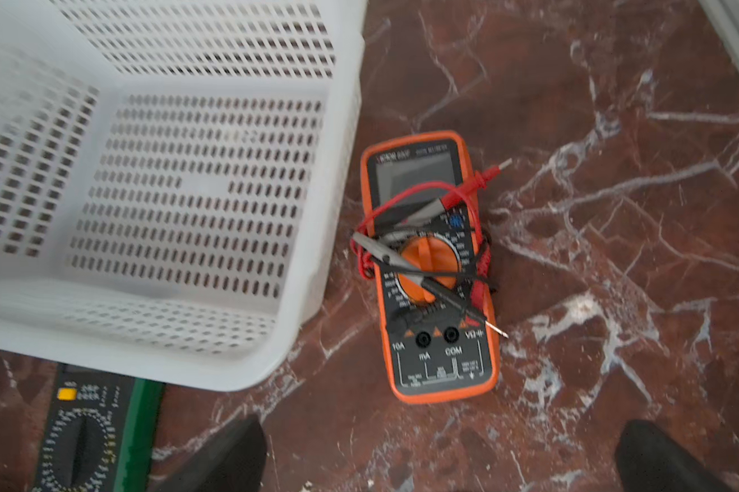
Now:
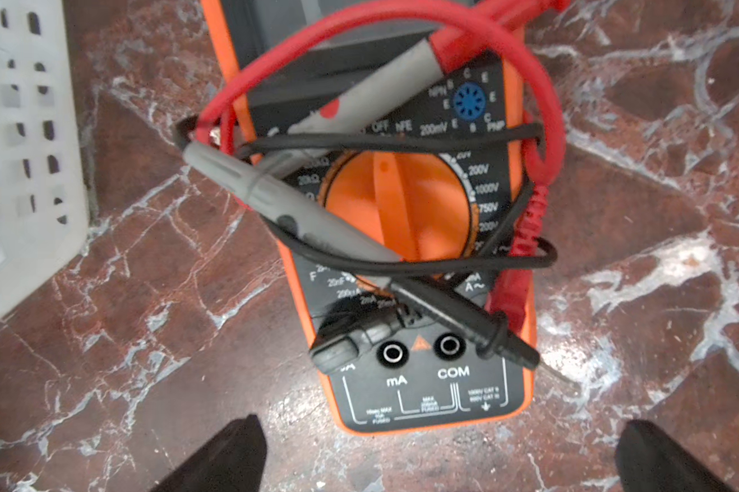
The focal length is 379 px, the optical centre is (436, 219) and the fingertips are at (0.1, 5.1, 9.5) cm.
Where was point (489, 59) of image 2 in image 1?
[462, 205]
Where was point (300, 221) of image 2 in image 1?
[391, 257]
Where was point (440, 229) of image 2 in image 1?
[445, 271]
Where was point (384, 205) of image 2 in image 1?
[422, 258]
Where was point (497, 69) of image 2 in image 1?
[465, 208]
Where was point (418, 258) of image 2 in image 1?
[435, 274]
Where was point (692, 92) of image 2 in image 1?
[564, 225]
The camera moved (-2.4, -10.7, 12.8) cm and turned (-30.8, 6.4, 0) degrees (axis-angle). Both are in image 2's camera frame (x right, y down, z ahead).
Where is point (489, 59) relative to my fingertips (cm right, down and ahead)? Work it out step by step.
In image 1: (462, 205)
Lens distortion: small, but non-square pixels can throw off triangulation
Depth by eye ≈ 9.7 cm
Right of the camera ≈ 1.3 cm
Down from the camera ≈ -3.8 cm
From the fingertips = (right, down, depth) - fingertips = (1.3, -3.8, 9.7) - (0.1, 5.1, 9.5) = (1.2, -8.9, 0.2) cm
Between the fingers? no
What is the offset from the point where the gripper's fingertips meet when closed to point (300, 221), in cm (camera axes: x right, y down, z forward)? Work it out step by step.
In image 1: (391, 257)
Lens distortion: small
Corrected for the turn = (391, 257) rotated by (30.8, -6.4, 0) degrees = (339, 40)
Disparity in y = 40 - 221 = -181 px
Pixels from centre = 40 - 219 = -179 px
Depth = (focal length × move down - pixels from centre × move ahead) / disparity = (379 × (-10.7) - (-179) × 12.8) / (-181) = (-4055.3 - (-2291.2)) / (-181) = -1764.1 / (-181) = 9.7 cm
Right of the camera = (x - centre x) × depth / focal length = (300 - 436) × 9.7 / 379 = -3.5 cm
Down from the camera = (y - centre y) × depth / focal length = (221 - 219) × 9.7 / 379 = 0.1 cm
From the fingertips = (right, down, depth) - fingertips = (-3.5, 0.1, 9.7) - (0.1, 5.1, 9.5) = (-3.6, -5.0, 0.2) cm
Between the fingers? no
